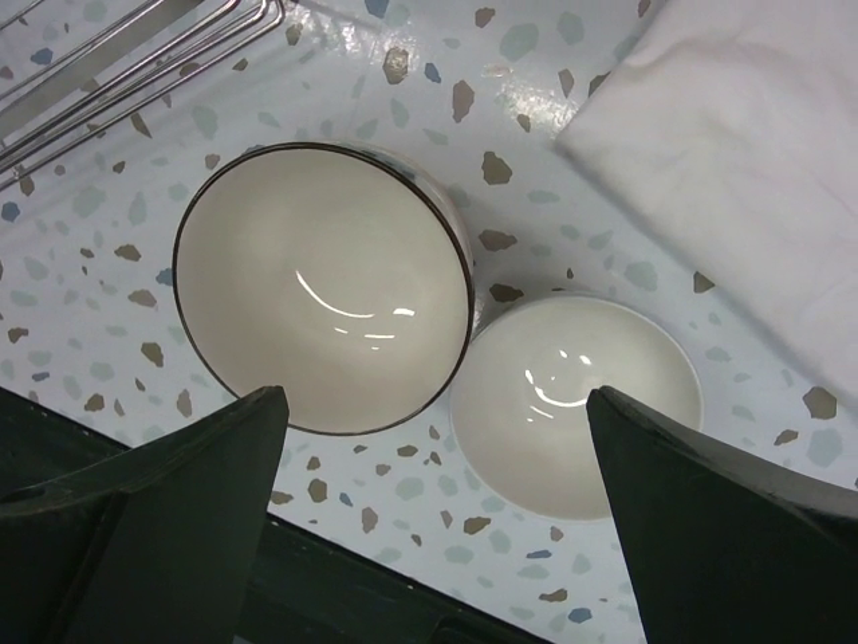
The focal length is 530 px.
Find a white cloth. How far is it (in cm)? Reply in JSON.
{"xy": [721, 130], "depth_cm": 24.1}
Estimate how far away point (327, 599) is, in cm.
38.4
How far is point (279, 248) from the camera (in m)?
0.26
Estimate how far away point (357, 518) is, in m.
0.37
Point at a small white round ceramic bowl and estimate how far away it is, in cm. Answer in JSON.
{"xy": [531, 369], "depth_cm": 31.5}
